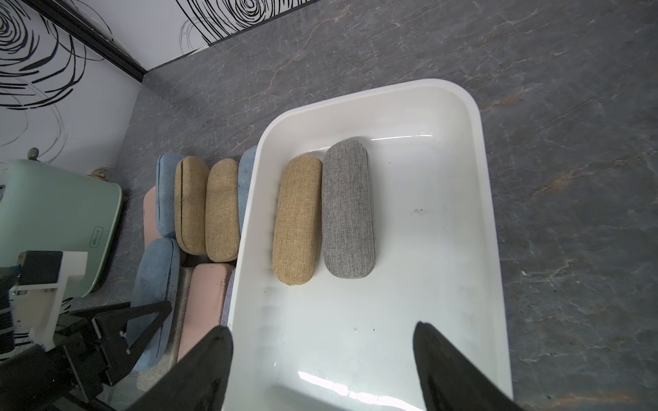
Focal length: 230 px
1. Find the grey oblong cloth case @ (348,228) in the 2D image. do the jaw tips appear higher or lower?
lower
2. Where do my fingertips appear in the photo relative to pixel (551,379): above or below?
above
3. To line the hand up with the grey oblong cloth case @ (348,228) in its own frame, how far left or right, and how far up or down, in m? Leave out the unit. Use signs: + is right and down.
(+0.027, +0.049)
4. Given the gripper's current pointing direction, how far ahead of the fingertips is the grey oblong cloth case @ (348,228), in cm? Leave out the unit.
15.7
